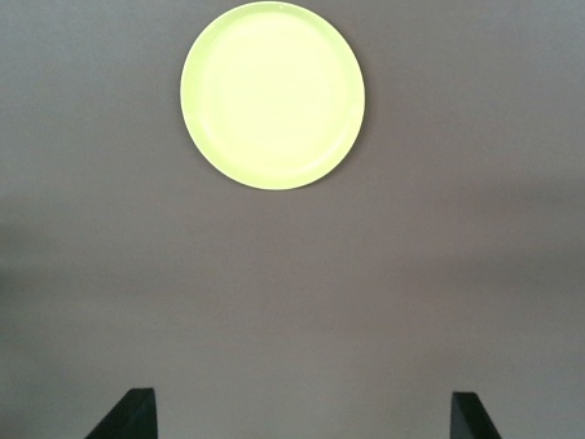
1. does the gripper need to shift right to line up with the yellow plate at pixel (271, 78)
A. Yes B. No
B. No
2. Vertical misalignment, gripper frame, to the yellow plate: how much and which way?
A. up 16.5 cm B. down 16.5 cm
A. up 16.5 cm
